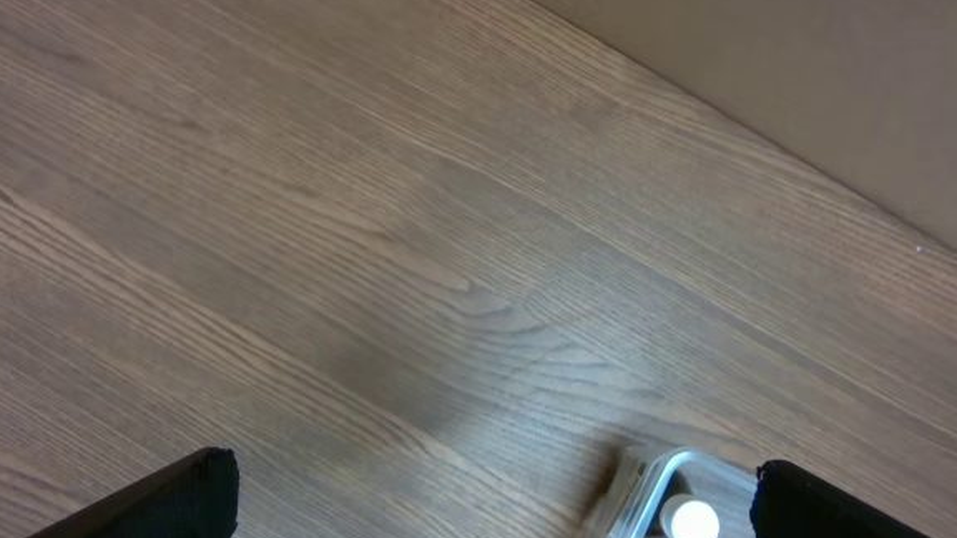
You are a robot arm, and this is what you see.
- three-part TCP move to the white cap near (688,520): right: 12 cm, down: 20 cm, forward: 16 cm
